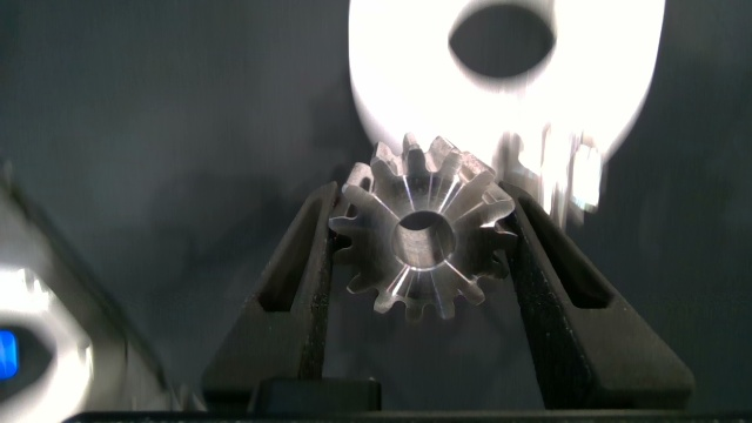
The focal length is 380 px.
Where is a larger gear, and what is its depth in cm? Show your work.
Location: (427, 206)
Edges: (377, 311), (466, 153)
Apparent span = sqrt((466 - 377)^2 + (311 - 153)^2) = 181 px
Real span ≈ 4.8 cm
Distance = focal length * real span / apparent span = 380 * 4.8 / 181 = 10.1 cm
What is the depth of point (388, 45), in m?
0.175
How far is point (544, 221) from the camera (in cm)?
10.1
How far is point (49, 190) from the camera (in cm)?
21.0
